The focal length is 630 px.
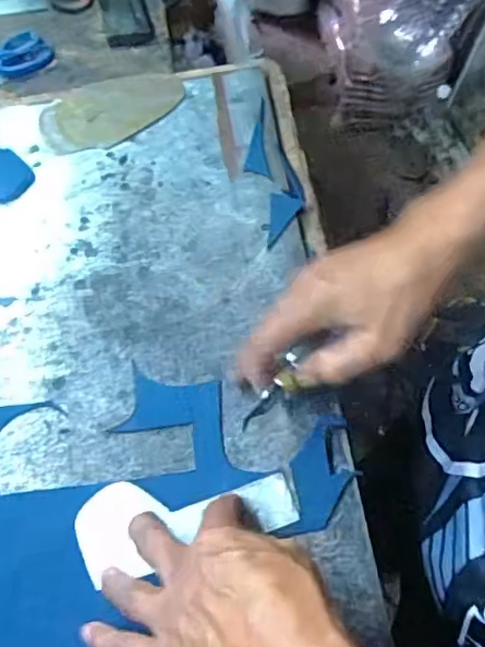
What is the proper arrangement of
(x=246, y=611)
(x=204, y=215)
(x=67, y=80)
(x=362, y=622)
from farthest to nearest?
(x=67, y=80) > (x=204, y=215) > (x=362, y=622) > (x=246, y=611)

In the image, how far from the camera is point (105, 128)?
590 millimetres

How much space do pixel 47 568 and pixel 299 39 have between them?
6.766ft

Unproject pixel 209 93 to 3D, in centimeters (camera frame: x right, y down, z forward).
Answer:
(-3.3, -22.9, 60.4)

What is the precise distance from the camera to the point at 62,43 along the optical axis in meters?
0.71

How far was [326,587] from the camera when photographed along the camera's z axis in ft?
1.28

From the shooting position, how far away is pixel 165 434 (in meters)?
0.44

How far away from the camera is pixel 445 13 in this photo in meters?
1.63

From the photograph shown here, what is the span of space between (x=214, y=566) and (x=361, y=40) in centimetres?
172.7

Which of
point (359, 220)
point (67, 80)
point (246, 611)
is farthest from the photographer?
point (359, 220)

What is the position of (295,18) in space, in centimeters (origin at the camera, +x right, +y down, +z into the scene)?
(19.1, -108.9, 213.3)

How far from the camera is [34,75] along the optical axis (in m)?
0.68

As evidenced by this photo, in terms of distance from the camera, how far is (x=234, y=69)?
0.62m

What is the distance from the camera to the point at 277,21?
82.91 inches

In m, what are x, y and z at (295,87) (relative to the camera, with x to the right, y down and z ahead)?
(0.177, -0.780, 2.003)

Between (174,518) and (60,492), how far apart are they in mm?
79

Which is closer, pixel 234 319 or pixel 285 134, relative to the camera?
pixel 234 319

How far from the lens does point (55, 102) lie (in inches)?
24.25

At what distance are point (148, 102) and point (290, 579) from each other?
1.542 ft

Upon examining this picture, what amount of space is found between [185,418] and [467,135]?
62.54 inches

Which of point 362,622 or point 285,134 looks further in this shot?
point 285,134

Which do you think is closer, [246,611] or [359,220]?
[246,611]

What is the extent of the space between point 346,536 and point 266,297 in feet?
0.60
